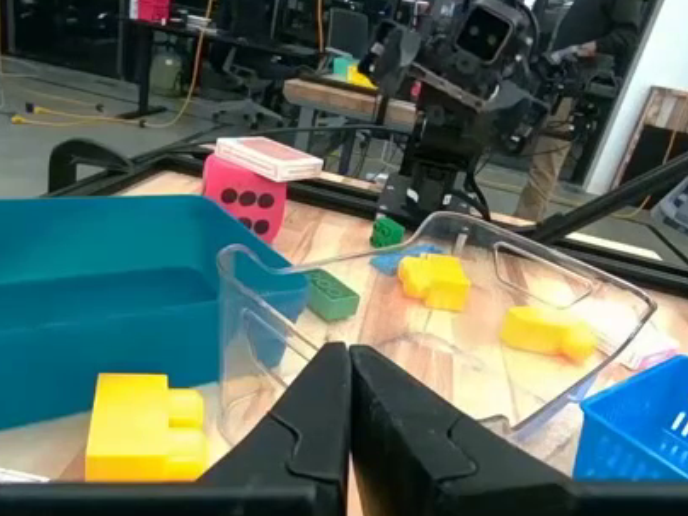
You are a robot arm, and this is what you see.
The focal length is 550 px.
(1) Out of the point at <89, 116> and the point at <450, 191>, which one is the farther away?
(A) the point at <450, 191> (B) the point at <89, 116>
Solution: B
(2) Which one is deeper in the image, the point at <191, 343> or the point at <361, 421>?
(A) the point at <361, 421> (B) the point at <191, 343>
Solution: B
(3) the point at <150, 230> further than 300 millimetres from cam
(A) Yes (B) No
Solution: A
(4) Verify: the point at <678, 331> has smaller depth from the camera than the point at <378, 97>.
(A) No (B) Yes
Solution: B
